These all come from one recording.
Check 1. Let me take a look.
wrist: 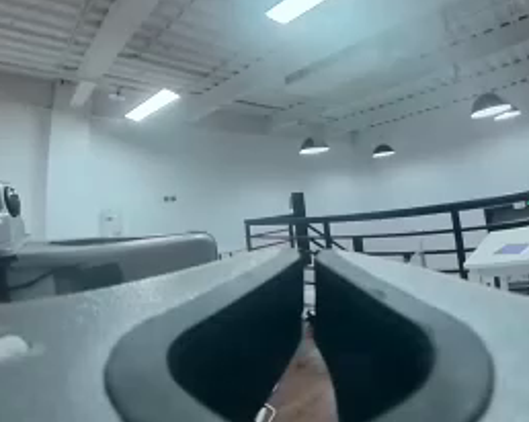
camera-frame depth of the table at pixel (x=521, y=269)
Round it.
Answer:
1.2 m
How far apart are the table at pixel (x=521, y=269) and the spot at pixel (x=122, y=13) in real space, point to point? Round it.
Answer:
3.0 m
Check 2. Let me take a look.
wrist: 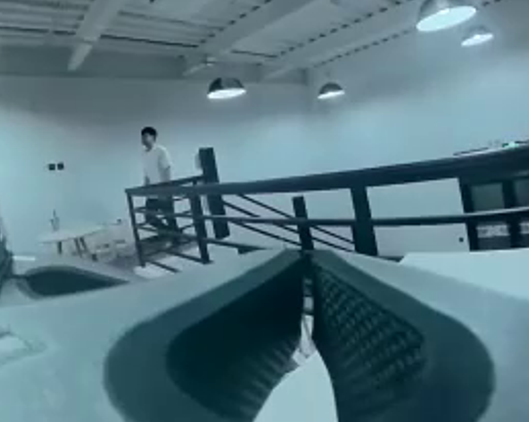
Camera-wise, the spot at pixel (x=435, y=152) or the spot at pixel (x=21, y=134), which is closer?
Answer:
the spot at pixel (x=21, y=134)
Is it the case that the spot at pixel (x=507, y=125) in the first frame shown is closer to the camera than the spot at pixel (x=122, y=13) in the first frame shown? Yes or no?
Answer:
no
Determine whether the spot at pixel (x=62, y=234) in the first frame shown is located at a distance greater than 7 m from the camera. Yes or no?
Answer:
no
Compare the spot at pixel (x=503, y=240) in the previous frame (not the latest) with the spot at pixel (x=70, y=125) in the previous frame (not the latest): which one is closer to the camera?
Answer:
the spot at pixel (x=503, y=240) in the previous frame (not the latest)
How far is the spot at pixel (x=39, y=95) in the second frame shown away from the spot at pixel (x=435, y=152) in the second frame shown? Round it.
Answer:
6.9 m
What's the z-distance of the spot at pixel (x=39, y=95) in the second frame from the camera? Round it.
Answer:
3.6 m
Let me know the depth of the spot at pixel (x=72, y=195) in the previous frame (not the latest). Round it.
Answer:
4.1 m
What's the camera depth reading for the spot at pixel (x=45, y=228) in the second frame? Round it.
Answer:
3.9 m
